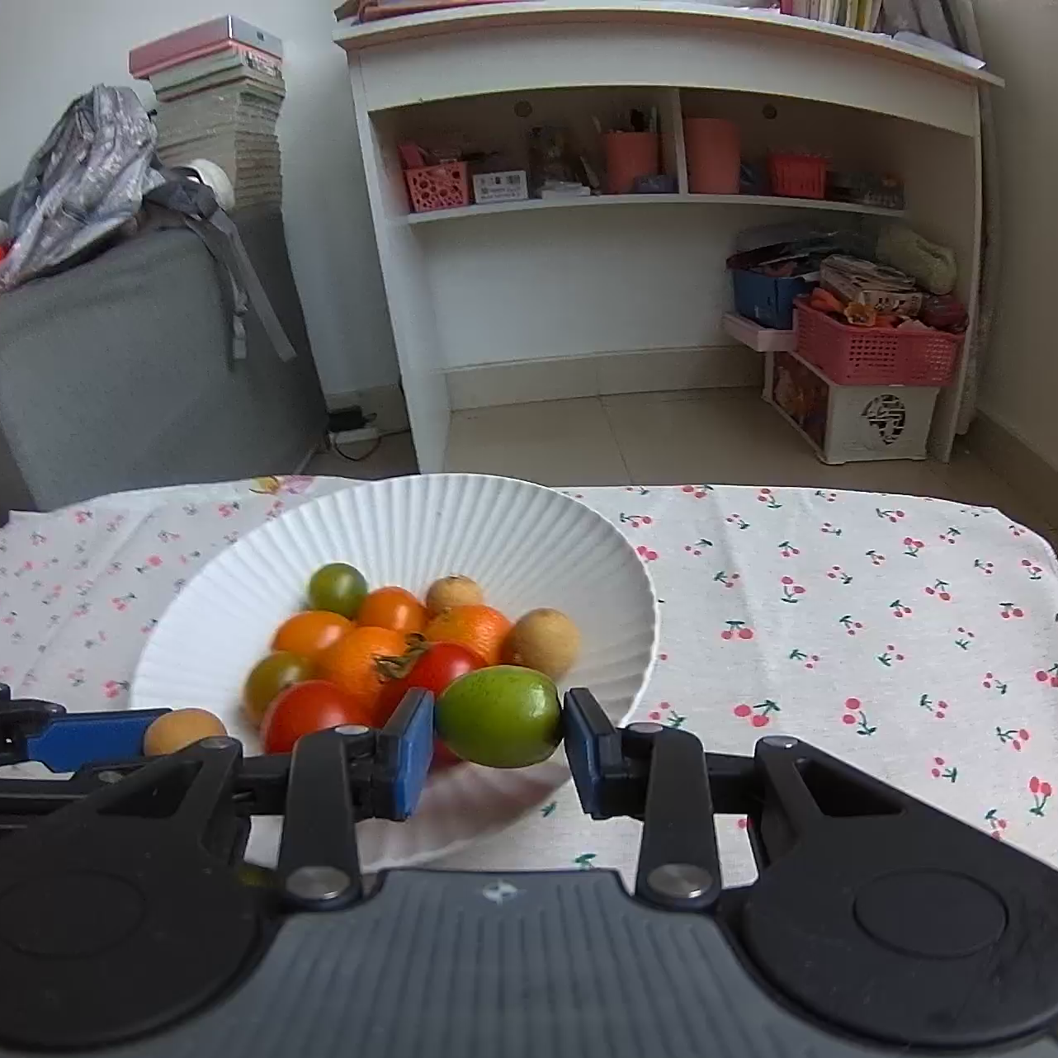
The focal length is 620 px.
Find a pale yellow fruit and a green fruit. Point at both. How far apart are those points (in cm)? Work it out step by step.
Pale yellow fruit: pixel (545, 639), depth: about 20.4 cm
Green fruit: pixel (495, 716), depth: about 13.4 cm
Difference across the image: about 1.9 cm
Depth difference = 20.4 - 13.4 = 7.0 cm
Total distance = sqrt(difference across the image^2 + depth difference^2) = sqrt(1.9^2 + 7.0^2) = 7.3 cm
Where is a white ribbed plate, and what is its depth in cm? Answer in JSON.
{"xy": [536, 549], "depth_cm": 27.1}
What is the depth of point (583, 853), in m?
0.182
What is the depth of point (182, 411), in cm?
67.8
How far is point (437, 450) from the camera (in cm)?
108.7
